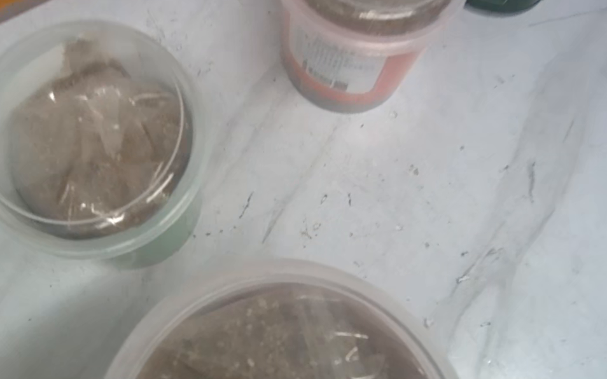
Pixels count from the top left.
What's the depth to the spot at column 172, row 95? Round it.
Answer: 5 inches
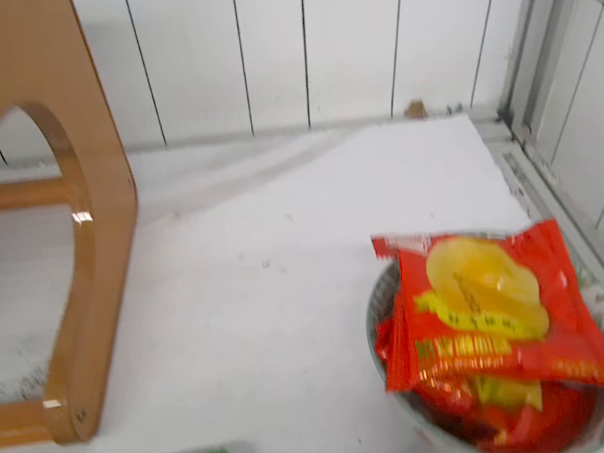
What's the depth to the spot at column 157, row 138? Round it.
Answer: 19 inches
